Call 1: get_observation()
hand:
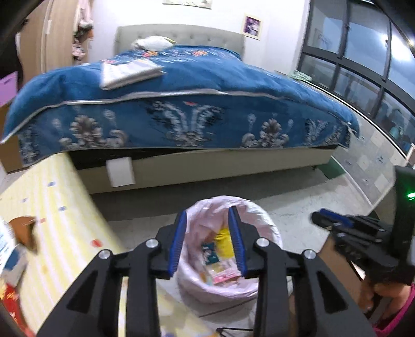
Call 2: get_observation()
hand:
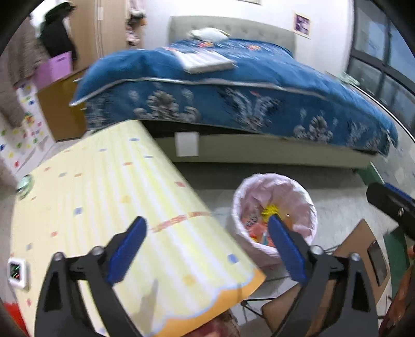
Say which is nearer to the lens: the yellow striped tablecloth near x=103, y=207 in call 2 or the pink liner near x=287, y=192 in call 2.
the yellow striped tablecloth

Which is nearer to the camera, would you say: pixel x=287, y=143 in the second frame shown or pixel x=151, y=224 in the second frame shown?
pixel x=151, y=224 in the second frame shown

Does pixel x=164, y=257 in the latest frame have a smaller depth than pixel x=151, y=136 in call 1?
yes

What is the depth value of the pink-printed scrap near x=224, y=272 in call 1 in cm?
approximately 45.1 cm

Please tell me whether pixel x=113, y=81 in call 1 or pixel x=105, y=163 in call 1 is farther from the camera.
pixel x=105, y=163 in call 1

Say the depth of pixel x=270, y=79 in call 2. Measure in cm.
approximately 40.0 cm

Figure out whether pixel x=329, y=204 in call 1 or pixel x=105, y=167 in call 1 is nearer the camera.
pixel x=105, y=167 in call 1

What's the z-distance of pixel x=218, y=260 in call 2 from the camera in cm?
approximately 18.0 cm

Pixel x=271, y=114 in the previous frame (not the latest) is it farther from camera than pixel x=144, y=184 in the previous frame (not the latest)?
no

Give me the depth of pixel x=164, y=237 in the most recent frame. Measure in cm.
approximately 19.4 cm

